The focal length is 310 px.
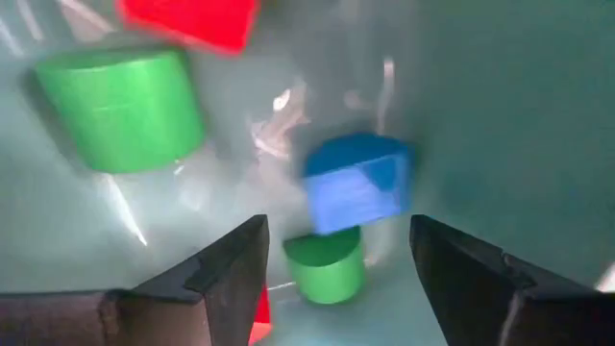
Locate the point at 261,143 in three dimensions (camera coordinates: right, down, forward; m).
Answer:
(-0.020, -0.012, 0.122)

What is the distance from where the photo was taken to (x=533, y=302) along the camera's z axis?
0.178 ft

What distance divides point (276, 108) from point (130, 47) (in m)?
0.049

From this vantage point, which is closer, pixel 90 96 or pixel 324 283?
pixel 90 96

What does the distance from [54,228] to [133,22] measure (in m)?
0.089

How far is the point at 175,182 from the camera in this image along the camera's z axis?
12.3 centimetres

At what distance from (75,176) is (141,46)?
56 mm

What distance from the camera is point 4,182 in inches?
4.31

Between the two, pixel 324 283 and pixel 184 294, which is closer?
pixel 184 294

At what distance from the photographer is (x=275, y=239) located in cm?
15.1

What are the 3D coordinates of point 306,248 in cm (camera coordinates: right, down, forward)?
(-0.3, 3.5, 14.8)

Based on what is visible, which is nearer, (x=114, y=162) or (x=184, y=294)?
(x=184, y=294)

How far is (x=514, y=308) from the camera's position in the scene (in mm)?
59

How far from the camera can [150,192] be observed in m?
0.124

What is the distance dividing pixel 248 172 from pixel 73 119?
59 mm

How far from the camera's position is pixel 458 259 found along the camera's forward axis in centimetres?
7.6

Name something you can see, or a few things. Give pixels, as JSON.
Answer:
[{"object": "red block", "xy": [193, 20]}, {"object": "blue block", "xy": [357, 183]}]

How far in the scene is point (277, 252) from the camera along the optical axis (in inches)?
6.17
